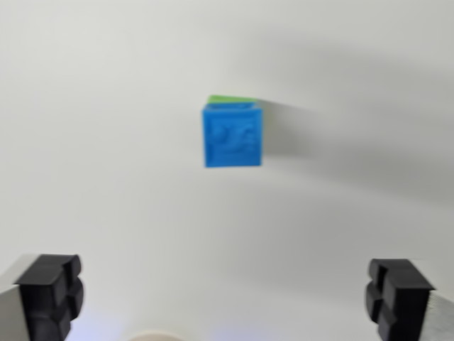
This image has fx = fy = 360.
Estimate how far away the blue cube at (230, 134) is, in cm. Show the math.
Physical size ≈ 5.1 cm
Edge pixels: (204, 135), (261, 133)
Size in pixels = √((261 - 204)² + (135 - 133)²) = 57 px
Depth = focal length × physical size / size in pixels = 360 × 5.1 / 57 = 32.2 cm
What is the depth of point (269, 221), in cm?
45.2
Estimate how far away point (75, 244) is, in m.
0.47
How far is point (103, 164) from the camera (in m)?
0.43
